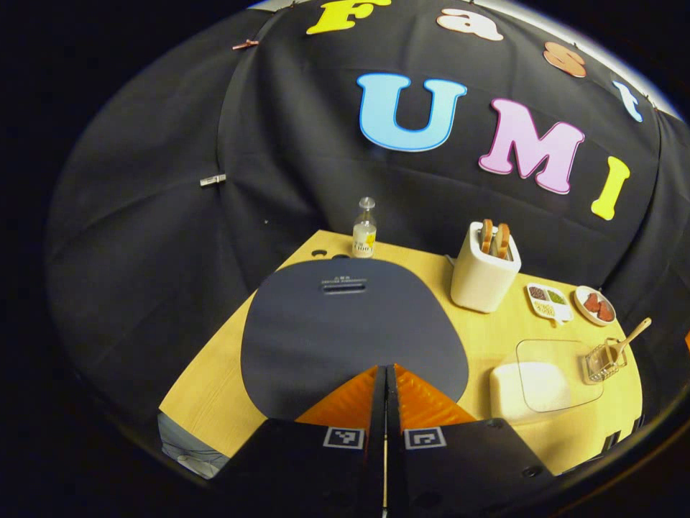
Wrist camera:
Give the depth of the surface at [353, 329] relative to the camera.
20.0 centimeters.
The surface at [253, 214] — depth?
80.7 centimeters.
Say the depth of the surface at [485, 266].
40.4 centimeters.
